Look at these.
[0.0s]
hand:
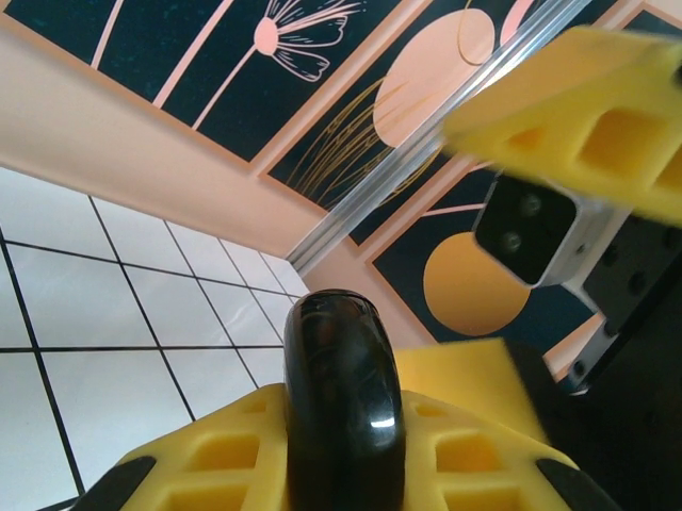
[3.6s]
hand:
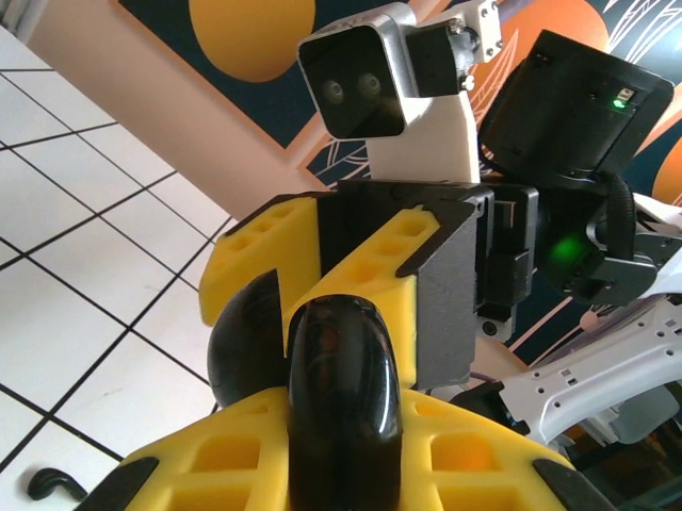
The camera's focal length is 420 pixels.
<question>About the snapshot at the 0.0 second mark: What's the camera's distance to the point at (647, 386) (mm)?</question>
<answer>117 mm</answer>
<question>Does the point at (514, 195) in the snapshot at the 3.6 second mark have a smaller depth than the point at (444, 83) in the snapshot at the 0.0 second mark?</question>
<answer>yep</answer>
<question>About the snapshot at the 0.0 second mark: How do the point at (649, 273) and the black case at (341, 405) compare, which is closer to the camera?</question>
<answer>the black case at (341, 405)</answer>
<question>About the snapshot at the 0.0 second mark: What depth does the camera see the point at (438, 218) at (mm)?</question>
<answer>763 mm</answer>
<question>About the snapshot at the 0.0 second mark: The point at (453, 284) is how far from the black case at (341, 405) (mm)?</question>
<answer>695 mm</answer>
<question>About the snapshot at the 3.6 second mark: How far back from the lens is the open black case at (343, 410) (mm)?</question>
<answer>65 mm</answer>
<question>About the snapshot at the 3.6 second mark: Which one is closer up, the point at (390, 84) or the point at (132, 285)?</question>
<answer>the point at (390, 84)</answer>
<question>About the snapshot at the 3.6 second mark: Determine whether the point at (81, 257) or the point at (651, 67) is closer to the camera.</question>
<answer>the point at (81, 257)</answer>
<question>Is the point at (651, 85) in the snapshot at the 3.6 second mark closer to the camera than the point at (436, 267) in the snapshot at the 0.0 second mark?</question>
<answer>yep</answer>
